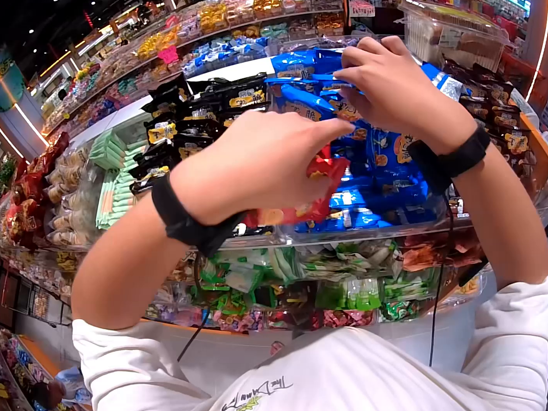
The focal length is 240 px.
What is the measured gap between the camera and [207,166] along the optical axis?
6.72 inches

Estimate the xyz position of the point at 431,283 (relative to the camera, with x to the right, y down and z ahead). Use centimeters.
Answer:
(59.2, 29.2, 71.8)

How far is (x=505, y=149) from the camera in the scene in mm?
257

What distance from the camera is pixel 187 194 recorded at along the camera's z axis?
16.5cm

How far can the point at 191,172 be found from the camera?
0.172 m

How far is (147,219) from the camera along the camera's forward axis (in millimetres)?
163

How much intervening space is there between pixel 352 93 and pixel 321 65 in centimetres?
12.2

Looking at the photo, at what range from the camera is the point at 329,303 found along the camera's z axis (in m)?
0.767

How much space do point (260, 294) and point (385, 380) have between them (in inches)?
27.00

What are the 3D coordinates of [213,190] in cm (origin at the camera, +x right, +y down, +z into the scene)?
(-4.3, -1.0, 16.4)

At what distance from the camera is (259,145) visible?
175 millimetres

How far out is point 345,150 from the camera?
1.255ft

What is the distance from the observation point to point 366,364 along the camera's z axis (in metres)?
0.261

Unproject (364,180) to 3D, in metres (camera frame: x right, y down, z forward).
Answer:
(0.140, -0.040, 0.350)
